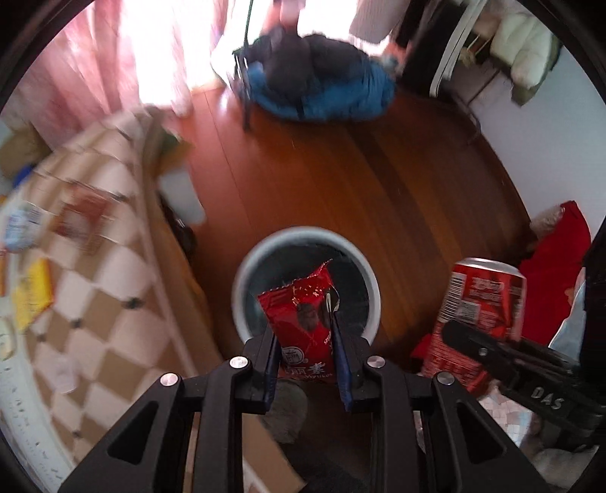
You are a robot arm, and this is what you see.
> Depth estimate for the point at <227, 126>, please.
Around 734 mm.
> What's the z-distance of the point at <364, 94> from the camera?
Approximately 666 mm.
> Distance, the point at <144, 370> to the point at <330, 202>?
681 mm or so.
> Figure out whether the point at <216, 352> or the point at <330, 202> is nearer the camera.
Closer: the point at <216, 352>
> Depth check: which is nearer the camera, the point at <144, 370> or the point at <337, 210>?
Closer: the point at <144, 370>
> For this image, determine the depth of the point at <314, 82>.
I'd say 590 mm.
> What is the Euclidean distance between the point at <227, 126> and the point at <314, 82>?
Roughly 358 mm in a straight line.
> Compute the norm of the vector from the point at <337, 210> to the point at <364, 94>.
About 452 mm, straight-line.
